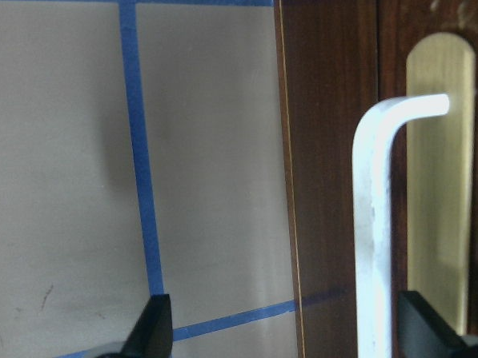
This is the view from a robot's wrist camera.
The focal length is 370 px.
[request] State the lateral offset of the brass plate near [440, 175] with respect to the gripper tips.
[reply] 5.7 centimeters to the right
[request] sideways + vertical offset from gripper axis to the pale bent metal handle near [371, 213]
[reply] 2.9 centimeters to the right; 4.5 centimeters up
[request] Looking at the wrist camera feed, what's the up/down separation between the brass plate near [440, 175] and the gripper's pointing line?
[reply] 5.7 centimeters up
